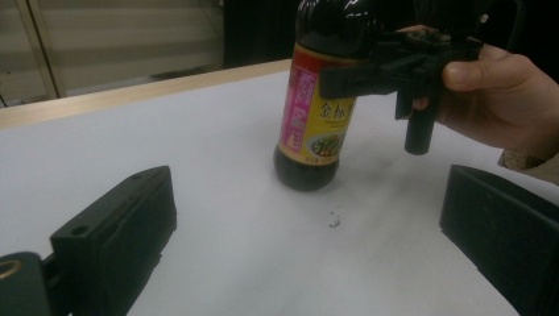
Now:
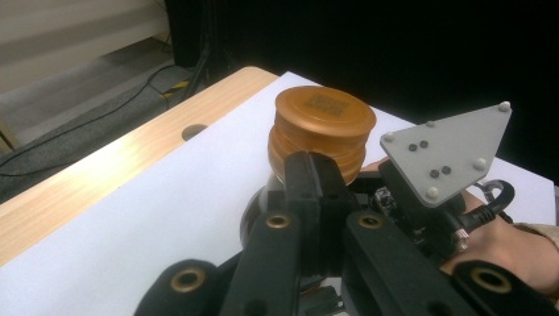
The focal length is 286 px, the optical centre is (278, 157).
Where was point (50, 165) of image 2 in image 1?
hidden
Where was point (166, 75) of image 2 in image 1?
hidden
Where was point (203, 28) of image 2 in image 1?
[254, 55]
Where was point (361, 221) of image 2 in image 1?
on the gripper
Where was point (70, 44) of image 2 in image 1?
[140, 58]
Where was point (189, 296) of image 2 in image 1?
on the gripper
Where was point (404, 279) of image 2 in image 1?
on the gripper
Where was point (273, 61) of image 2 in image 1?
hidden
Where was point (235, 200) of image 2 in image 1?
[275, 115]
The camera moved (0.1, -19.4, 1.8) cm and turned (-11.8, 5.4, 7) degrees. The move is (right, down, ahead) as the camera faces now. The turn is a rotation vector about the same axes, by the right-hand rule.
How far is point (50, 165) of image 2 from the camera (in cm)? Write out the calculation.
Match in image 1: hidden, so can't triangulate
Depth ≈ 116.9 cm
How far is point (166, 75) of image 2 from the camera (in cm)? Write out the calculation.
Match in image 1: hidden, so can't triangulate
Depth ≈ 171.8 cm
